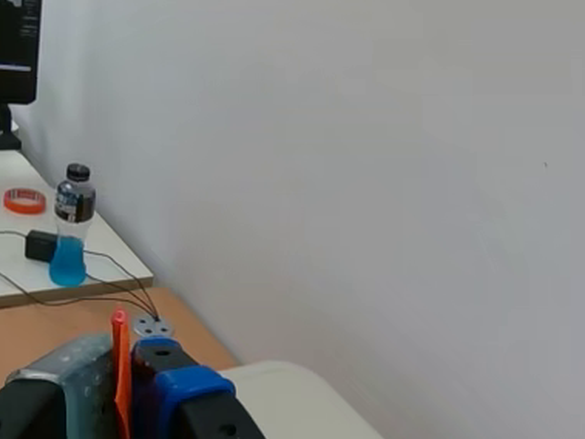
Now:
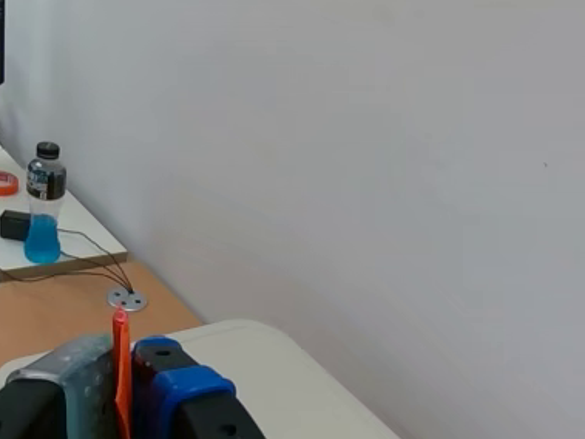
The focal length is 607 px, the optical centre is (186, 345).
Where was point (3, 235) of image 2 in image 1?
[29, 256]
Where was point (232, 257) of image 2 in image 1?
[264, 289]
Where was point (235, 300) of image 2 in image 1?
[265, 334]
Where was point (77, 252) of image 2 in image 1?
[103, 276]
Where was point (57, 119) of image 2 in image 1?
[88, 140]
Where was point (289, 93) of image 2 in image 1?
[332, 124]
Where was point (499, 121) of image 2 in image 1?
[563, 164]
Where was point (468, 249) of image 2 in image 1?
[523, 298]
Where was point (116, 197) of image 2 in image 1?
[145, 220]
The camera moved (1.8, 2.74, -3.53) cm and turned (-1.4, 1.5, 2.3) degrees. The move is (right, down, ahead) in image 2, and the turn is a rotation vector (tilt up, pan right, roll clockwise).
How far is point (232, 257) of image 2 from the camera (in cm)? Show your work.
Same point in image 1: (264, 289)
Lens distortion: small
Corrected for the turn = (264, 289) rotated by (1.4, -1.5, -2.3) degrees = (245, 271)
Shift in y = 271 - 257 = 14 px
Pixels from centre = 271 - 345 = -74 px
Depth = (focal length * move down - pixels from centre * move ahead) / shift = (607 * 2.74 - (-74) * (-3.53)) / 14 = (1663.18 - 261.22) / 14 = 1401.96 / 14 = 100.1 cm
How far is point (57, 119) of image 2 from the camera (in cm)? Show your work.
Same point in image 1: (88, 140)
Lens distortion: small
Corrected for the turn = (88, 140) rotated by (1.4, -1.5, -2.3) degrees = (62, 127)
Shift in y = 127 - 119 = 8 px, too small to triangulate
Estimated depth ~ 137.2 cm
